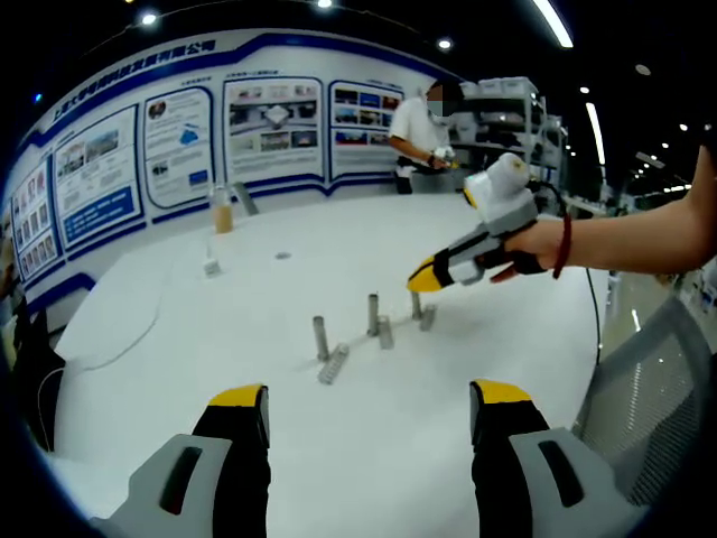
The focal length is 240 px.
estimated depth of pixel (538, 261) (cm):
21.7
pixel (216, 160) camera range (cm):
159.3
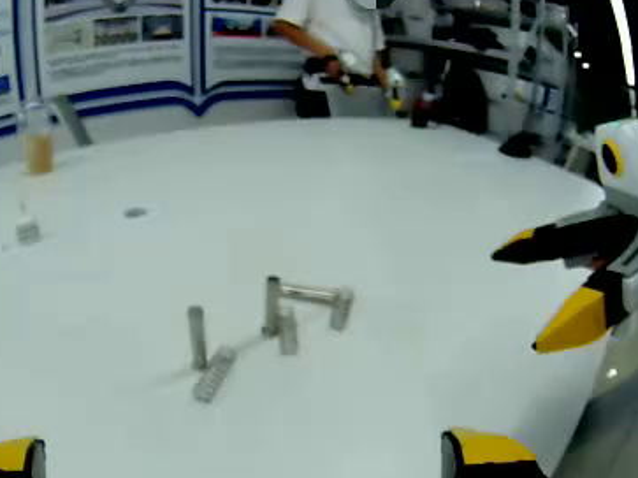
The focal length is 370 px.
estimated depth of pixel (538, 187) (cm):
97.7
pixel (134, 359) camera range (cm):
27.3
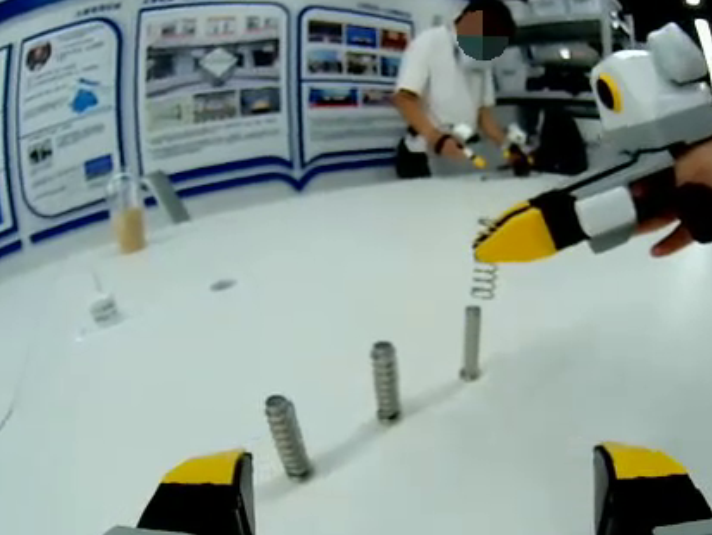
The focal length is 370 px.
estimated depth of pixel (181, 283) (cm):
50.3
pixel (564, 371) camera range (cm):
24.7
